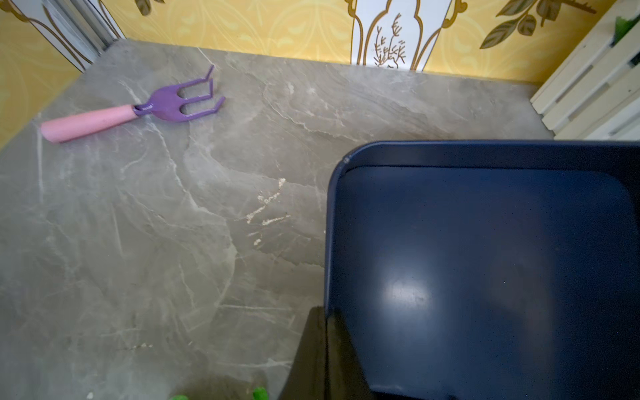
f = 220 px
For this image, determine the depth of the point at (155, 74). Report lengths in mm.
354 millimetres.
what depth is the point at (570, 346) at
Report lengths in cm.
13.5 centimetres.
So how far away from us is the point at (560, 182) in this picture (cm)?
14.0 centimetres.
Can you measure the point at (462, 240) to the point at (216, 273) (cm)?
20.5 centimetres.
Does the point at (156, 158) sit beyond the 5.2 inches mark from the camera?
Yes.
